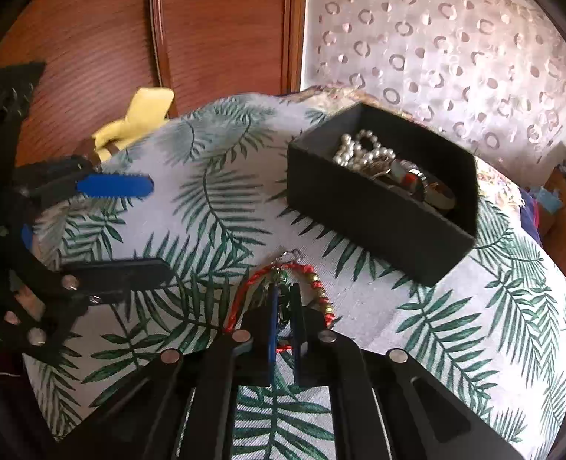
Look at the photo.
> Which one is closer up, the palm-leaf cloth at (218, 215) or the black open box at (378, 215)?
The black open box, by the look of it.
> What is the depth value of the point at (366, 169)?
I'd say 181 mm.
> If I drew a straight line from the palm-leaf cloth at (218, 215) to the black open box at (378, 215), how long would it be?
116 mm
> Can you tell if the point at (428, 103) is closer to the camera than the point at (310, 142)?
No
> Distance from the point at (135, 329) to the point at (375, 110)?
That's roughly 272 mm.
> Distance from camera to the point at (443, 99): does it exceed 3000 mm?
No
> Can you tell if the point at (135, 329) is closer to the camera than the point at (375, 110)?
Yes
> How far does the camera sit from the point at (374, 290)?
Maybe 135 mm.
